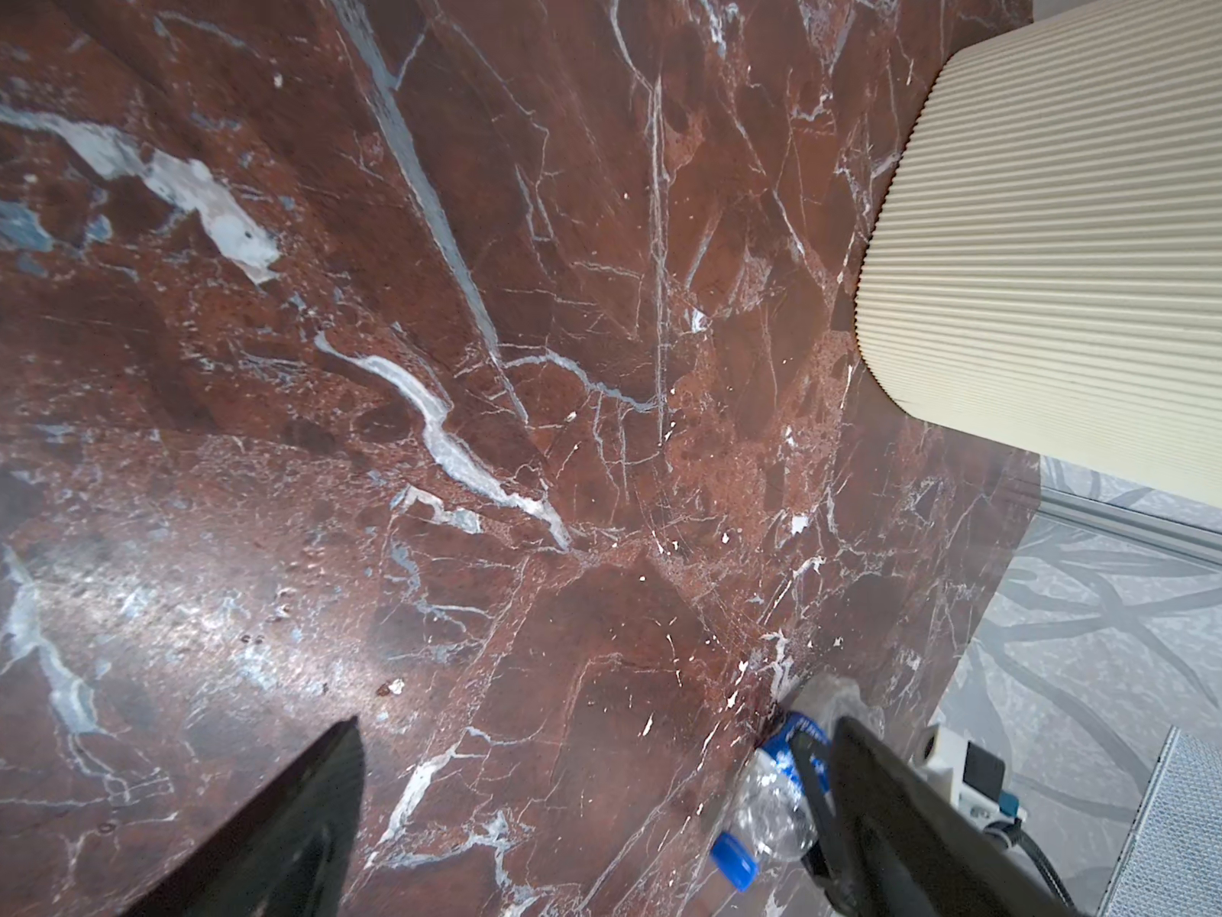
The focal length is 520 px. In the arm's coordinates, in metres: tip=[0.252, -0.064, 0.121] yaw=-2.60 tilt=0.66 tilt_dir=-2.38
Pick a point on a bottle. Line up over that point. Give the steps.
Bottle: pixel (767, 829)
Going straight down, the gripper lands at: (390, 524)
Gap right in the image ~ 0.247 m
Gap up in the image ~ -0.314 m
Image right, in the arm's axes = (cos(yaw), sin(yaw)) = (cos(-2.60), sin(-2.60)) = (-0.857, -0.516)
Image up, in the arm's axes = (-sin(yaw), cos(yaw)) = (0.516, -0.857)
Move = gap right * image right + gap up * image up = 0.247 * (-0.857, -0.516) + (-0.314) * (0.516, -0.857) = (-0.374, 0.142) m
Goal = tip + move = (0.252, -0.064) + (-0.374, 0.142) = (-0.122, 0.078) m
Length of the move = sqrt((-0.374)**2 + 0.142**2) = 0.400 m
Lined up before the move (within 0.02 m)? 0.400 >= 0.02, so no
